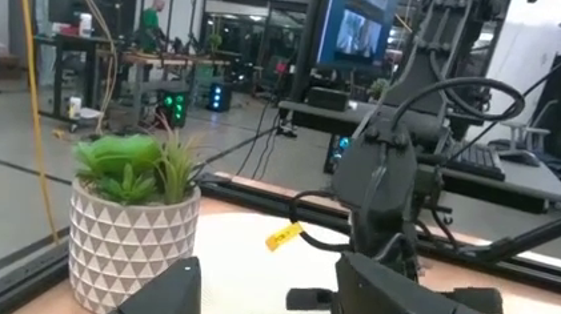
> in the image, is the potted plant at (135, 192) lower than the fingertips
No.
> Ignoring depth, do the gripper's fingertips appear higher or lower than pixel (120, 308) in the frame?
The gripper's fingertips are higher in the frame.
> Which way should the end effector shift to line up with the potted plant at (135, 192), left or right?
Left, no doubt.
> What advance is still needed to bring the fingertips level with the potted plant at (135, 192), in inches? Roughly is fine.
Roughly 11 inches.
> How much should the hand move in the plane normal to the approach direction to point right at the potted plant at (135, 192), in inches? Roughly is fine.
Move 4 inches to the left and 3 inches down.
